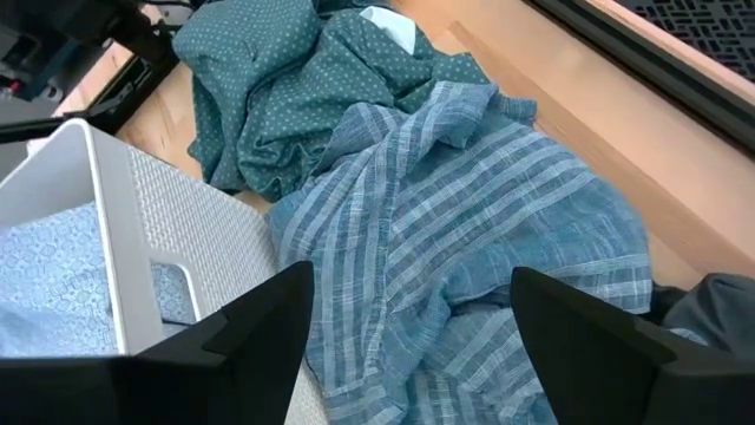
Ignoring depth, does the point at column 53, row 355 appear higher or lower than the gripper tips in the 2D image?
Lower.

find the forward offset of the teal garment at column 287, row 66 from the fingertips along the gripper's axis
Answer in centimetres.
29.6

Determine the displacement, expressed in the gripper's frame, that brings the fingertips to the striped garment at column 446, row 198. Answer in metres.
right by 0.041, down by 0.035, forward by 0.182

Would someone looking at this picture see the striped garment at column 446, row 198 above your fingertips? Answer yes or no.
Yes.

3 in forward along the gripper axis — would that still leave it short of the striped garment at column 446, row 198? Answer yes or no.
Yes.

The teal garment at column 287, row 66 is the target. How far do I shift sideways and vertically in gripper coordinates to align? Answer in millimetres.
left by 99, up by 61

